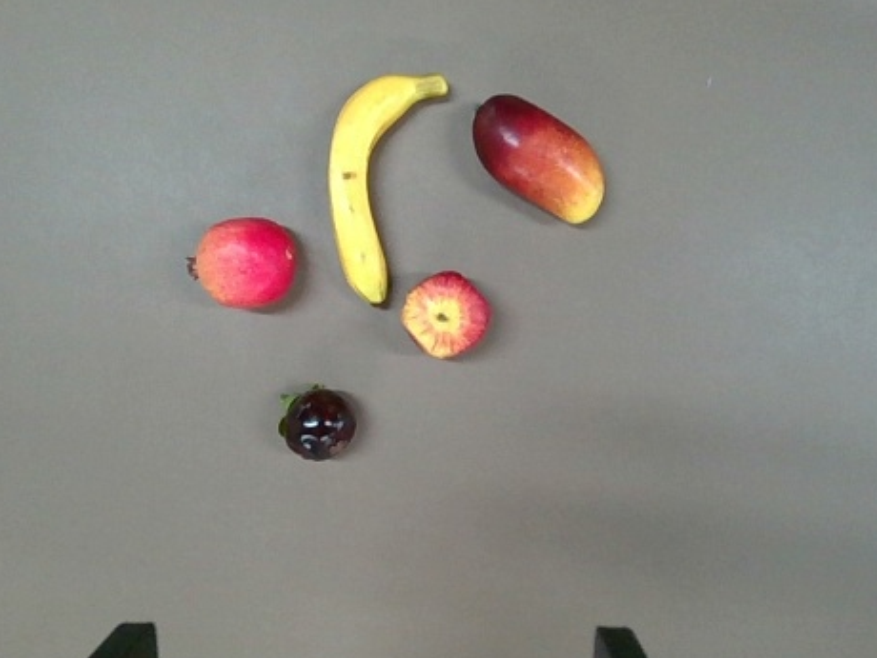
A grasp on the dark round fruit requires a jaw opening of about 60 mm.
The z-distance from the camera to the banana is 585 mm.
